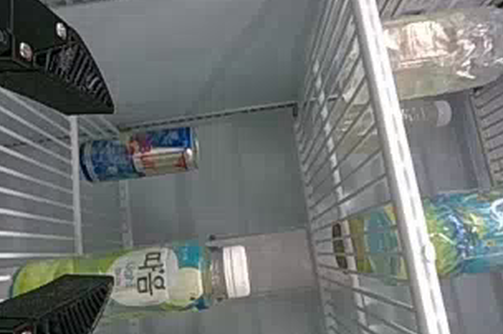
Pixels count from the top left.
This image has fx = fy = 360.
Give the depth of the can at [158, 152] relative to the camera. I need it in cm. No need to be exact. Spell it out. Forty-one centimetres.
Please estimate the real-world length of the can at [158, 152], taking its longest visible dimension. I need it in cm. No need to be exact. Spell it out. Thirteen centimetres.
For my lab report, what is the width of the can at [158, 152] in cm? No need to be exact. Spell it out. Five centimetres.
